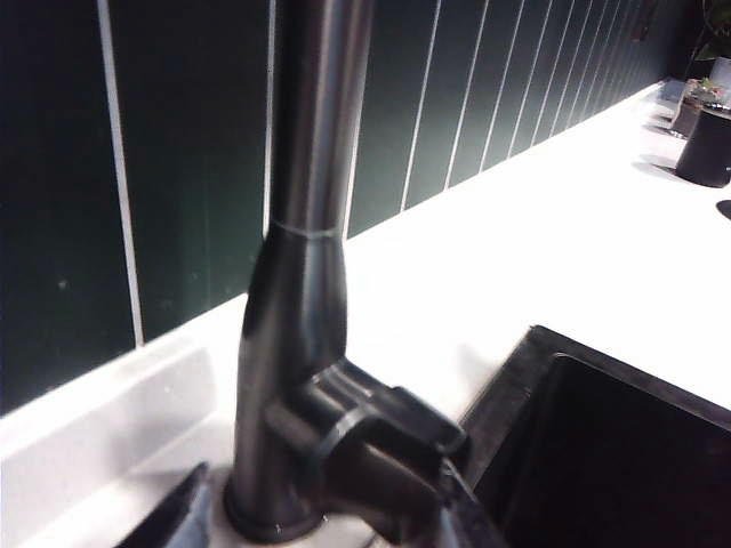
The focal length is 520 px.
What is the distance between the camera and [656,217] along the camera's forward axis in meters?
0.660

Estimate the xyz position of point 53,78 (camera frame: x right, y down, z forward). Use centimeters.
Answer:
(-10.0, -6.1, 16.1)

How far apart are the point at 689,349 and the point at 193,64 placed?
40.4cm

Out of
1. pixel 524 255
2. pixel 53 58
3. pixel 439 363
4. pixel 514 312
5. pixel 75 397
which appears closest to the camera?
pixel 53 58

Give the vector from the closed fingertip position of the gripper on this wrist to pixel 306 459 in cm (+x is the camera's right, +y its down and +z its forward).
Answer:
(-1.5, 2.7, 8.8)

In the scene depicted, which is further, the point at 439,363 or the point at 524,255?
the point at 524,255

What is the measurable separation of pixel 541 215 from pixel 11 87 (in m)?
0.549

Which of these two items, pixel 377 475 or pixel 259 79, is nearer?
pixel 377 475

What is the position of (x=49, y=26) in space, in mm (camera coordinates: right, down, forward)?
(-97, -74, 155)

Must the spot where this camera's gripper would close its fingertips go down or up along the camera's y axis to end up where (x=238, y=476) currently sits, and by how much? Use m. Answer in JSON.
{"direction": "down", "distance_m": 0.047}

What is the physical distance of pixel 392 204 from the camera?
39.0 centimetres

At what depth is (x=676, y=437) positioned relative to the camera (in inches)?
13.54

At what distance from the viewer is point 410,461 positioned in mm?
161

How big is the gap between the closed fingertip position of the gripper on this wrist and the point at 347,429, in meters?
0.080

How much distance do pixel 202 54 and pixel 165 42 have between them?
1.8 cm

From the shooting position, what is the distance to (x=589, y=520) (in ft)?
1.294

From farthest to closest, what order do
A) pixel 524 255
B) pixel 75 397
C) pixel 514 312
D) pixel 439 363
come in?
pixel 524 255
pixel 514 312
pixel 439 363
pixel 75 397

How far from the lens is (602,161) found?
0.842 metres

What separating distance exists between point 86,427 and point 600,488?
34.3 centimetres

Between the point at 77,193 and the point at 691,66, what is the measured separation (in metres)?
1.553

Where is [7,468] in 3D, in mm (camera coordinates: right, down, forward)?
(-131, 69, 184)

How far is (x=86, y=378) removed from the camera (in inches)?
8.40

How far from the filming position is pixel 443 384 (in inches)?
13.02

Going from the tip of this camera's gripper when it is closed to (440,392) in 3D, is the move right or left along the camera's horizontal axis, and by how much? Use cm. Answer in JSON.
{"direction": "right", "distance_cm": 5.0}

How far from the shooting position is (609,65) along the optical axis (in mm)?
798

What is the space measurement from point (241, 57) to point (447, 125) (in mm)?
226
